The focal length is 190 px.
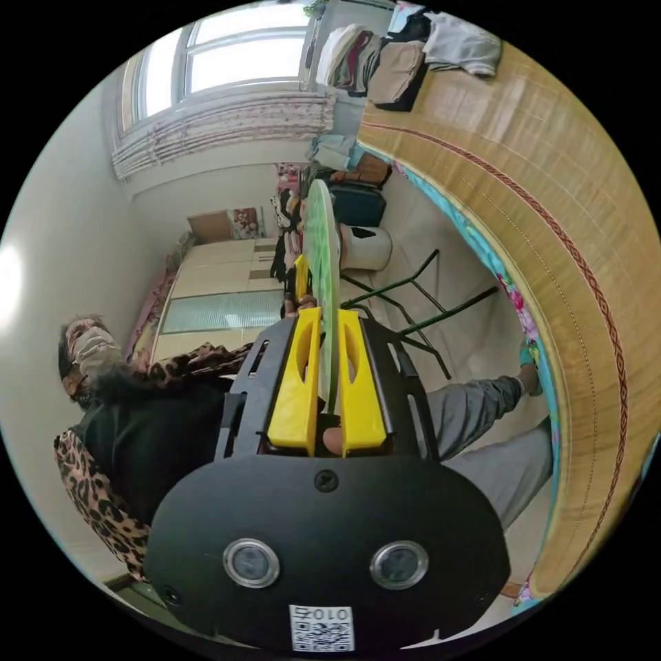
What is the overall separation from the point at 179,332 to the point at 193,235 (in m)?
1.606

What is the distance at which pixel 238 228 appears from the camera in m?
2.275

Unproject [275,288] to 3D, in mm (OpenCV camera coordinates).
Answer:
(-605, -546, 1994)

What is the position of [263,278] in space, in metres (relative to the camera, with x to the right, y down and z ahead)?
(-0.767, -0.675, 2.028)

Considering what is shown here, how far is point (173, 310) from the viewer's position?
1.701 m

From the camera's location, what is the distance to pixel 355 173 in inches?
57.75

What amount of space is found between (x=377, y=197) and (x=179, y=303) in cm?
243.7

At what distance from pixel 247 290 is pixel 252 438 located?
2.143 m

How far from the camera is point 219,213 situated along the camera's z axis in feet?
6.559

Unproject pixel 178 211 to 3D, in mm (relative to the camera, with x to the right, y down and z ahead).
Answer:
(-2046, -1702, 1743)

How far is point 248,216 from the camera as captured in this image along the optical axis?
84.96 inches

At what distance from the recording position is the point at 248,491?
0.041m

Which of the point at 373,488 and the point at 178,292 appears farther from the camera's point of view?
the point at 178,292

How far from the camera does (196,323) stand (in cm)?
169.0

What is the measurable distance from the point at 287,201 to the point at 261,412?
2.268 metres

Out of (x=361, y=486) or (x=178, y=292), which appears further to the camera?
(x=178, y=292)

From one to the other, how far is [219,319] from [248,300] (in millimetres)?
351

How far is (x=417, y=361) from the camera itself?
4.809 feet

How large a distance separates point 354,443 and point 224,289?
2.262 metres

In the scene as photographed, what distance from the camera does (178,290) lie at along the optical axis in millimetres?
1809
